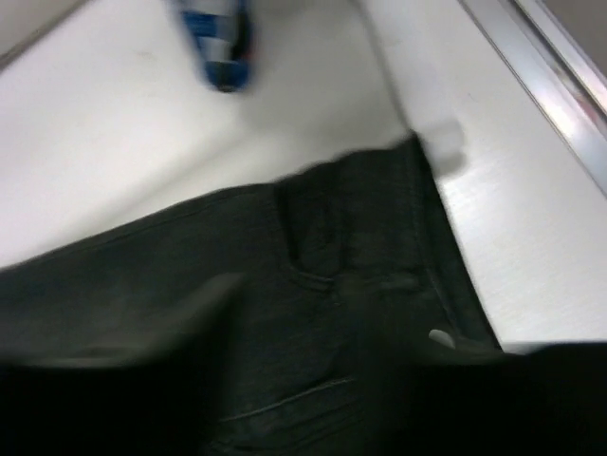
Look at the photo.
Relative to where the hand is now, is the waistband at <450, 266> left or right? right
Forward gap along the gripper's axis between gripper tips and the waistband at <450, 266>, in meters? 0.057 m
